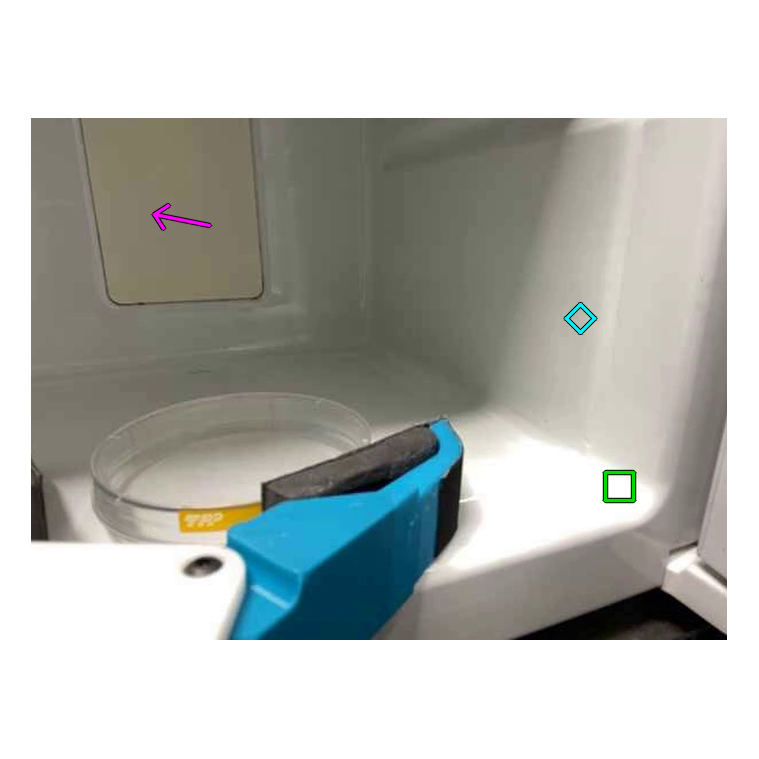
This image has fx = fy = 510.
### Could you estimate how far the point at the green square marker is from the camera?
I'd say 0.182m.

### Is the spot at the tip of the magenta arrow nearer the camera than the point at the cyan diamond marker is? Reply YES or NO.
NO

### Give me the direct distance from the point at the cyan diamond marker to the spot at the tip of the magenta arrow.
Somewhere around 0.273m.

